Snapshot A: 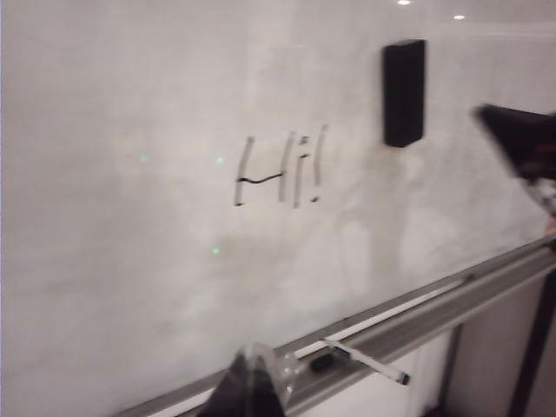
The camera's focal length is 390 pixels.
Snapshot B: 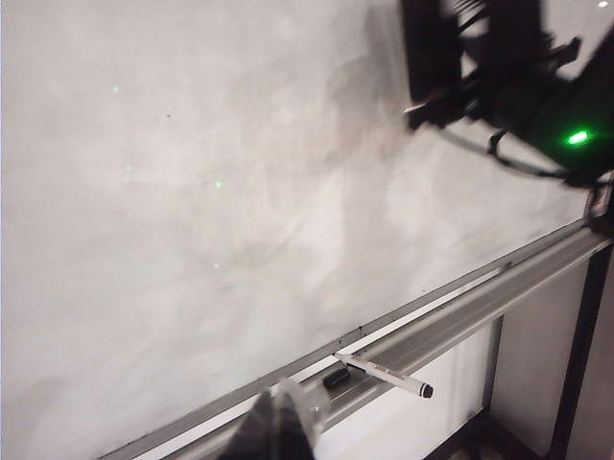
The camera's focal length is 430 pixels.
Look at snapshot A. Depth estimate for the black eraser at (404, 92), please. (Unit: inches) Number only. 19.0
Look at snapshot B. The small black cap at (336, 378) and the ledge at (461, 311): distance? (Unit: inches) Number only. 9.9
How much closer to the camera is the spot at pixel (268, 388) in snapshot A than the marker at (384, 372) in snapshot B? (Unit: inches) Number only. 16.8
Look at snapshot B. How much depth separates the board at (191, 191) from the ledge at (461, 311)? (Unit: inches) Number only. 11.8
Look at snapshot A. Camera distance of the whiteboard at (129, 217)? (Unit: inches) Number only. 14.0
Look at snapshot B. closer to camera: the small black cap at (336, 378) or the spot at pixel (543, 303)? small black cap at (336, 378)
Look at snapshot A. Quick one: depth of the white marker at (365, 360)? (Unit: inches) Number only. 20.6
